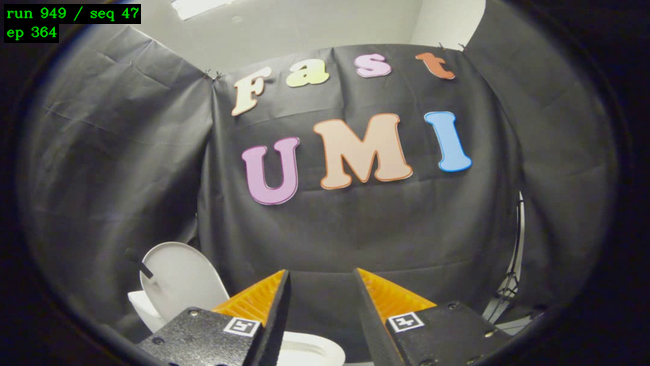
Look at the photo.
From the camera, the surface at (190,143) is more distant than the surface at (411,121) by 131 millimetres.
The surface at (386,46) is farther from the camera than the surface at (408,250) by 176 millimetres.
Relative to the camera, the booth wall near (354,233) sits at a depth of 647 millimetres.
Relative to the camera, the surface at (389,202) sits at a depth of 646 millimetres.
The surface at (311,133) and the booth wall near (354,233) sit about 461 millimetres from each other.
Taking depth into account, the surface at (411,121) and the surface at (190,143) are 1043 millimetres apart.
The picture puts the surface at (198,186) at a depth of 848 millimetres.
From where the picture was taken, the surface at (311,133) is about 745 millimetres away.
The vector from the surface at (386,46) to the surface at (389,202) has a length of 970 millimetres.
